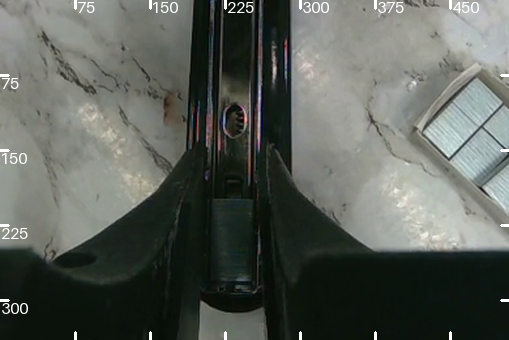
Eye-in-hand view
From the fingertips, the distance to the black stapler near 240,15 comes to 4.3 cm.
